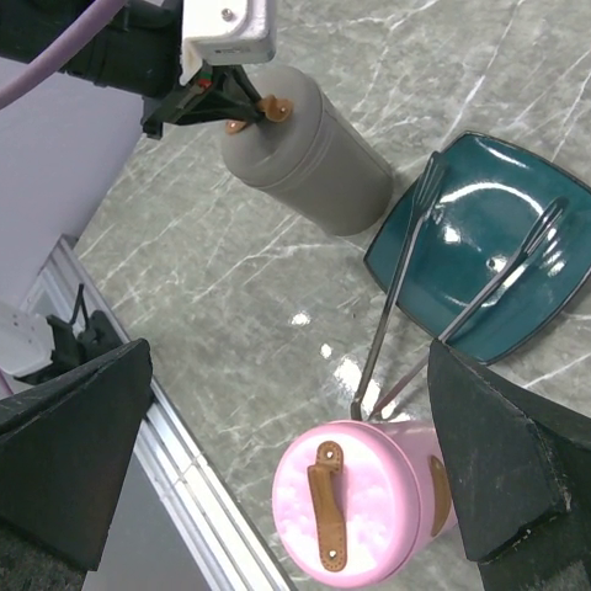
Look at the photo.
**Question:** Is the plate near [516, 234] positioned to the left or right of the gripper in this frame?
**Answer:** right

**Question:** Would you say the pink container near [374, 511] is less than 490 mm from the gripper's fingertips?
**Answer:** yep

